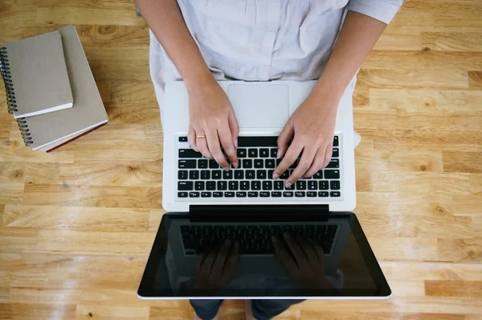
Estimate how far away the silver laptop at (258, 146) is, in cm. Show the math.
Edge pixels: (163, 145), (354, 145)
Physical size ≈ 38.7 cm
Size in the image = 354 - 163 = 191 px
Focal length ≈ 370 px
Distance = focal length * physical size / size in the image = 370 * 38.7 / 191 = 75.0 cm
